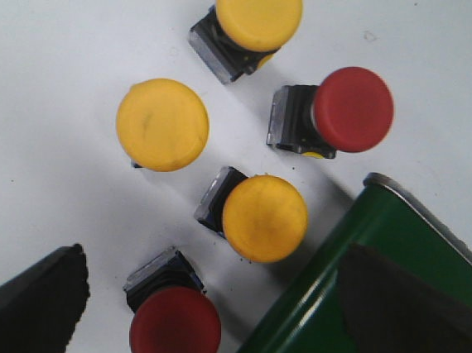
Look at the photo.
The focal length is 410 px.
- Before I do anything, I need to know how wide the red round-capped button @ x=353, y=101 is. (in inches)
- Looks like 1.5 inches.
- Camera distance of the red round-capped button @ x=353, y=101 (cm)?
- Maybe 18.1 centimeters.
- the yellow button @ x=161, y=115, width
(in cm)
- Around 3.7 centimeters across.
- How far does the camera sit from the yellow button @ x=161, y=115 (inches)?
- The yellow button @ x=161, y=115 sits about 6.5 inches away.
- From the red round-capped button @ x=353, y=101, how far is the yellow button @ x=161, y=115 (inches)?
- Close to 3.3 inches.
